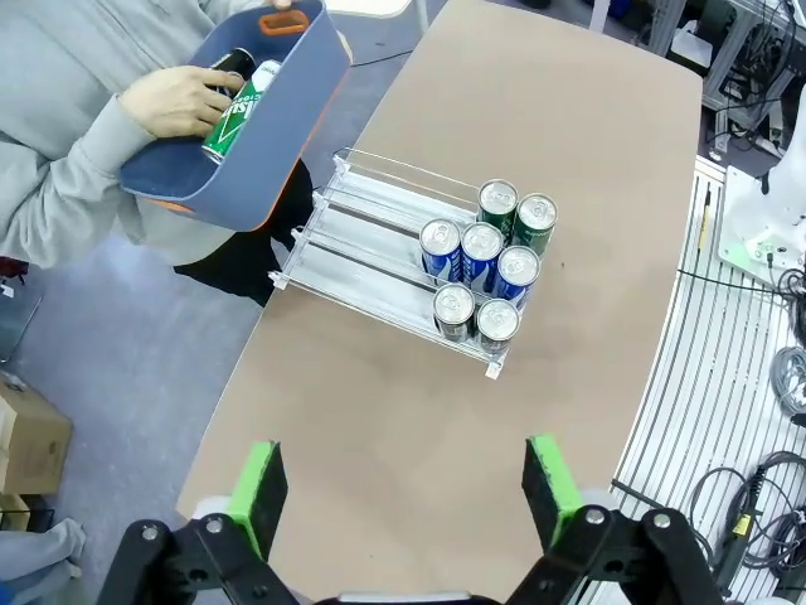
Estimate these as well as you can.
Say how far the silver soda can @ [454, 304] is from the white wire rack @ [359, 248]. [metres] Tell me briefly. Best guess: 0.229 meters.
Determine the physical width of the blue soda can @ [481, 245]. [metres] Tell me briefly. Something like 0.041 meters.
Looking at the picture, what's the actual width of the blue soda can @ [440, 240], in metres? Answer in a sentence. It measures about 0.046 meters.
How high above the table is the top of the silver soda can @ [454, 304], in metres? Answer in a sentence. It reaches 0.125 meters.
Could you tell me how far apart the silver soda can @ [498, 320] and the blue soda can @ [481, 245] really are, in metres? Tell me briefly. roughly 0.094 meters
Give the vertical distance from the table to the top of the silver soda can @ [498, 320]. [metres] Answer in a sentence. It reaches 0.126 meters.
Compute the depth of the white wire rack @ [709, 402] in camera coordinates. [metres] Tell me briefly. Close to 0.701 meters.
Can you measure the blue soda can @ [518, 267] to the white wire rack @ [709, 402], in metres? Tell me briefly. Roughly 0.518 meters.
